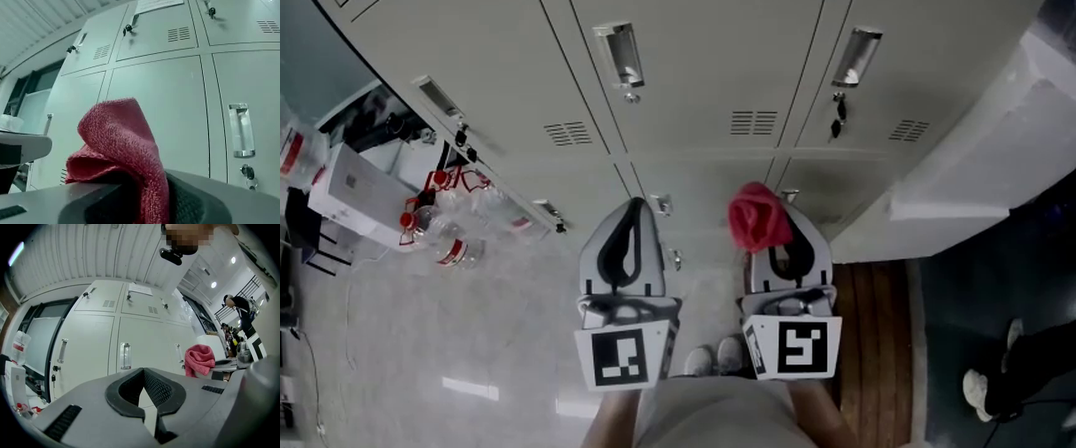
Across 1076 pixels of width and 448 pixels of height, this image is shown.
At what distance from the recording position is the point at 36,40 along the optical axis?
2179 mm

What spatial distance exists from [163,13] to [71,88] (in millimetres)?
451

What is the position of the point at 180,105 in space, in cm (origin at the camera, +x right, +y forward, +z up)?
(8.8, 28.5, 1.3)

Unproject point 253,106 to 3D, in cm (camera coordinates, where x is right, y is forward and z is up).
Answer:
(23.0, 21.9, 0.8)

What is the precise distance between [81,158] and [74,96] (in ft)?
1.362

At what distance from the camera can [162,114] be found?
0.964 feet

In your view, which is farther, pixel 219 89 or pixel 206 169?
pixel 219 89

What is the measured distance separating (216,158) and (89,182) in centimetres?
22.6

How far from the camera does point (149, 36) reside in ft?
1.348

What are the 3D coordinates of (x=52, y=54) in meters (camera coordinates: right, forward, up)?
(-1.707, 2.239, 1.088)

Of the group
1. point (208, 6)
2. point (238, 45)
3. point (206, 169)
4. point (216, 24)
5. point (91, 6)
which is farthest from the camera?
point (91, 6)

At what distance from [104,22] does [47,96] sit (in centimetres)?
216.0

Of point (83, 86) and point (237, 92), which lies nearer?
point (237, 92)

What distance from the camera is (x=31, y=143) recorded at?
0.480ft

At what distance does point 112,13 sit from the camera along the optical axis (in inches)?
23.63

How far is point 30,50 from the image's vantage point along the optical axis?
2369mm

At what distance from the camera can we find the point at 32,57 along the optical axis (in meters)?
2.357

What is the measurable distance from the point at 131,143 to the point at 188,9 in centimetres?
54.1

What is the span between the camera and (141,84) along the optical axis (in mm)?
347

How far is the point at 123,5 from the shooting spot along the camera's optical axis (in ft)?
1.950

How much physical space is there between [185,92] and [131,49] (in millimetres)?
243

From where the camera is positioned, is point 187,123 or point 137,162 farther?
point 187,123

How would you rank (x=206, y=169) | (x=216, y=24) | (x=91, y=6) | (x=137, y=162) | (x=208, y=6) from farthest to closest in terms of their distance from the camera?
1. (x=91, y=6)
2. (x=208, y=6)
3. (x=216, y=24)
4. (x=206, y=169)
5. (x=137, y=162)
